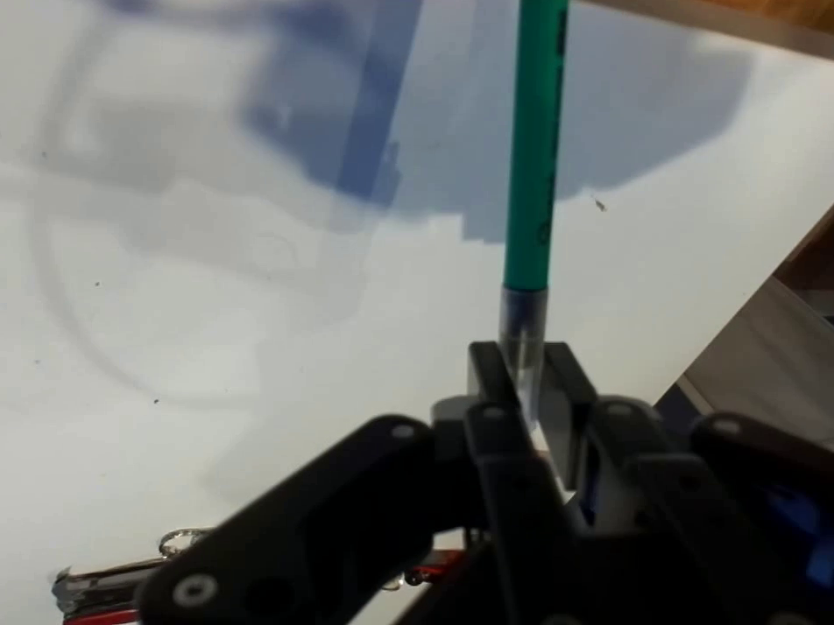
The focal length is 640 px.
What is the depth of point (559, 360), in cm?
15.4
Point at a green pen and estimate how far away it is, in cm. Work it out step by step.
Location: (541, 31)
Edges: (509, 208), (552, 211)
Span in the image = √((552 - 509)² + (211 - 208)²) = 43 px
Actual span ≈ 1.0 cm
Depth = focal length · actual span / span in the image = 640 · 1.0 / 43 = 14.9 cm
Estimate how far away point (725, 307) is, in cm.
29.8
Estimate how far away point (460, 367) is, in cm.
28.6
